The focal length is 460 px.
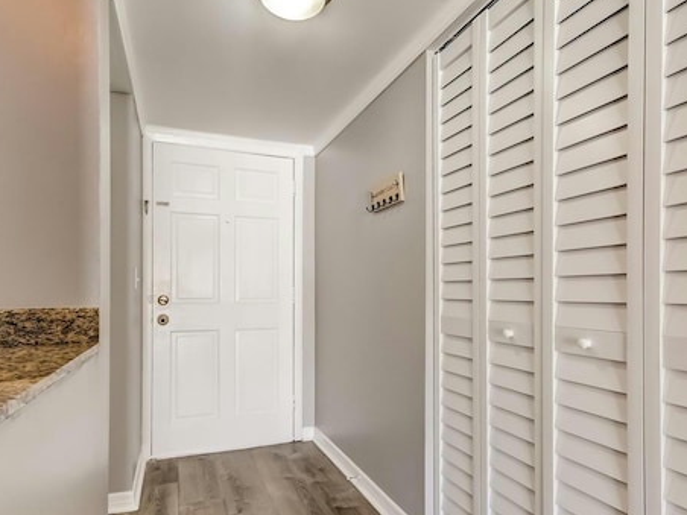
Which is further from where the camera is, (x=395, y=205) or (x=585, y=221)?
(x=395, y=205)

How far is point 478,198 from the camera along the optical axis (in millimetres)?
1623

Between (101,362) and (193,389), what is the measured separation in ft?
5.70

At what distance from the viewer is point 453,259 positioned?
5.82ft

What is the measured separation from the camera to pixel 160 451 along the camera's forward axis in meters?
2.97

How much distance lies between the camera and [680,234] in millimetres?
965

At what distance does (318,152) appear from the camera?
3406 millimetres

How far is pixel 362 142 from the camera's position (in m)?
2.65

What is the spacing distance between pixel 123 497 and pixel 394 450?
1368 millimetres

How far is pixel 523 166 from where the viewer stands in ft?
4.72

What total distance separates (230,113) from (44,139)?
1.57 metres

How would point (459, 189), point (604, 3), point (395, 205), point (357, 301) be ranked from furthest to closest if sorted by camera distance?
point (357, 301) > point (395, 205) > point (459, 189) > point (604, 3)

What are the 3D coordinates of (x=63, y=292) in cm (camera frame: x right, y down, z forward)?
(-79, 10, 132)

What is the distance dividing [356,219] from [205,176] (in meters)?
1.16

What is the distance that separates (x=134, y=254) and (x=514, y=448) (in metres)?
2.12

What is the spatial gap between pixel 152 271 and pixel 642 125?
109 inches

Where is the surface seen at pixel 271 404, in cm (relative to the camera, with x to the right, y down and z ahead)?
(-52, 106, 328)

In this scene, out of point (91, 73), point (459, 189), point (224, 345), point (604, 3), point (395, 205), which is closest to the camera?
point (604, 3)

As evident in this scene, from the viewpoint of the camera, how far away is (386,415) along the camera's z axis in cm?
226

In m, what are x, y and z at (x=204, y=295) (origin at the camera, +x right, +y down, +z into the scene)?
(-0.94, 0.26, 3.14)

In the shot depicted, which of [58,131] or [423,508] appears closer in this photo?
[58,131]

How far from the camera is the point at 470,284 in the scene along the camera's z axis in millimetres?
1681

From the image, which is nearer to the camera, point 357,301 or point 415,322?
point 415,322
